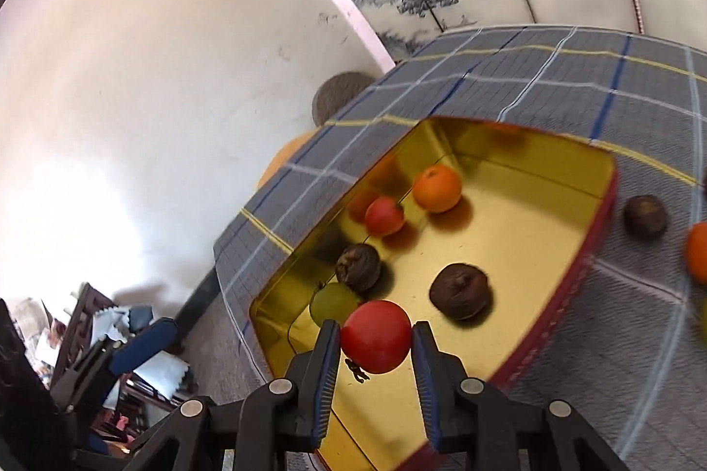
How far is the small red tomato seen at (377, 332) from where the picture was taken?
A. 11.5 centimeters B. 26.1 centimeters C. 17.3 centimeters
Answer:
A. 11.5 centimeters
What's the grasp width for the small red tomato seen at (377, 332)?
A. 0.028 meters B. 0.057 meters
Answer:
A. 0.028 meters
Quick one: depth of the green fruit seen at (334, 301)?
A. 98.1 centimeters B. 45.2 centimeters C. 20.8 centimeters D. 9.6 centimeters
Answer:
C. 20.8 centimeters
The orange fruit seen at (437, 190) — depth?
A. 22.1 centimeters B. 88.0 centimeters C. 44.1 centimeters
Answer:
A. 22.1 centimeters
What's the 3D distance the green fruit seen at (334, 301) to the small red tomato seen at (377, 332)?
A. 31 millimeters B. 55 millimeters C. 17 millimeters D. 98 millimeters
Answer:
D. 98 millimeters
